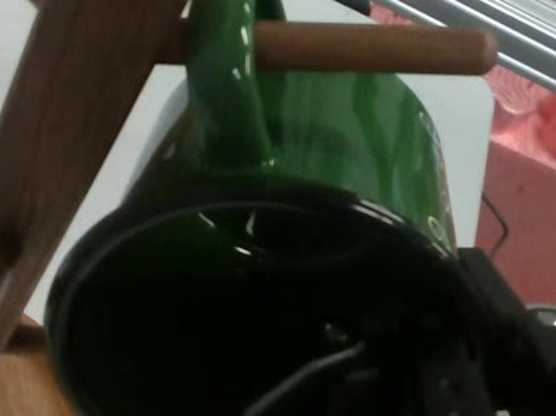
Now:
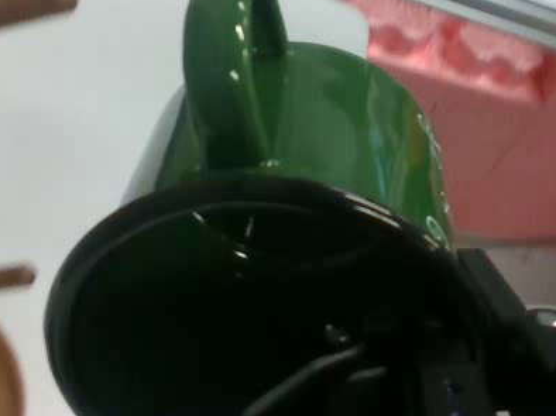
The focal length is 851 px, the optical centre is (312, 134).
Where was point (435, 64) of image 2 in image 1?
[529, 144]
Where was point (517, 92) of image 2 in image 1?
out of view
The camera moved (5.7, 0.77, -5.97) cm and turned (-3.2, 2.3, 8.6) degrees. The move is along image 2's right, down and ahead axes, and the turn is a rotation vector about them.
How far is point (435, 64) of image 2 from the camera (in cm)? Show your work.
Match in image 1: (529, 144)
Lens distortion: small
With the camera's turn undone = (529, 144) rotated by (3.2, -2.3, -8.6) degrees = (489, 67)
Disparity in x = 489 - 435 = 54 px
Pixels from centre = 489 - 312 = 177 px
Depth = (focal length * move right - pixels from centre * move ahead) / disparity = (851 * 5.7 - 177 * (-5.97)) / 54 = (4850.7 - (-1056.69)) / 54 = 5907.39 / 54 = 109.4 cm
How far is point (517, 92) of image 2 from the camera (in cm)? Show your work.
Match in image 1: out of view, so can't triangulate
Estimated depth ~ 110.8 cm
